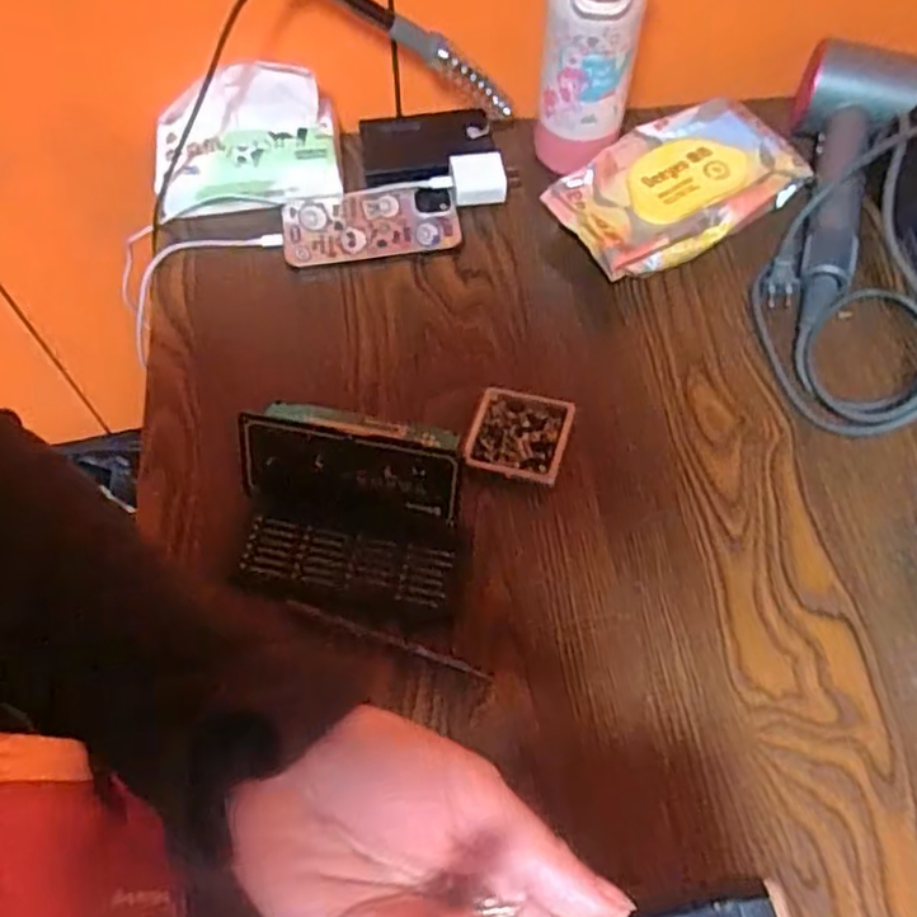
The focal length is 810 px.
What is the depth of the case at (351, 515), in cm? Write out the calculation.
Opposite edges: (242, 540), (467, 540)
Real size ≈ 14.5 cm
Size in the image = 467 − 242 = 225 px
Distance from the camera = focal length × real size / size in the image = 810 × 14.5 / 225 = 52.2 cm
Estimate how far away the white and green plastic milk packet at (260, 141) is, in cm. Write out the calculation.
Opposite edges: (155, 141), (336, 141)
Real size ≈ 14.6 cm
Size in the image = 336 − 155 = 181 px
Distance from the camera = focal length × real size / size in the image = 810 × 14.6 / 181 = 65.3 cm
